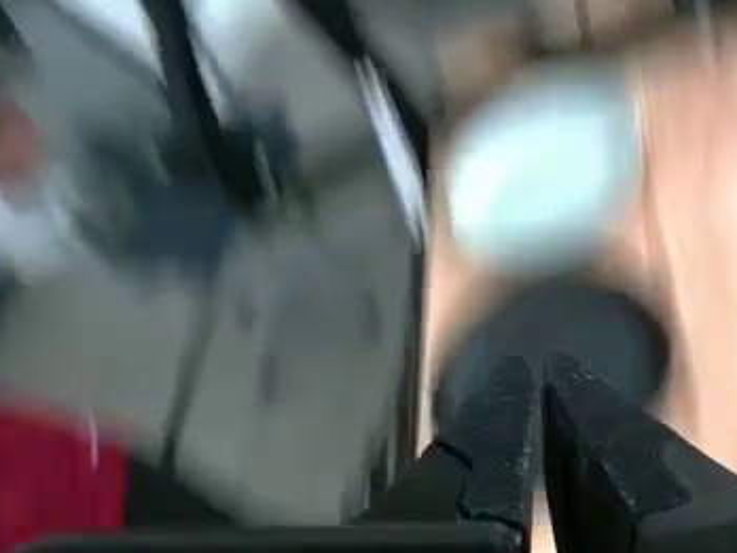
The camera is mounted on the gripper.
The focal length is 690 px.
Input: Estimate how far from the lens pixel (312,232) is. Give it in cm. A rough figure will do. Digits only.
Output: 225
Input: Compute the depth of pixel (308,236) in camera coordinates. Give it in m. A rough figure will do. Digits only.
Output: 2.24
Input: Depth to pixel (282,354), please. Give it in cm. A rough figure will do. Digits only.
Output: 210
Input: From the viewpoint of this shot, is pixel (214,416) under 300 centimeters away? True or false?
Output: True.
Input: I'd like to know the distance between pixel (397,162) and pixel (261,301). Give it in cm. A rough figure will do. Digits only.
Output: 160
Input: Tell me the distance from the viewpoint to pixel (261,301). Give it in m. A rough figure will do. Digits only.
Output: 2.27
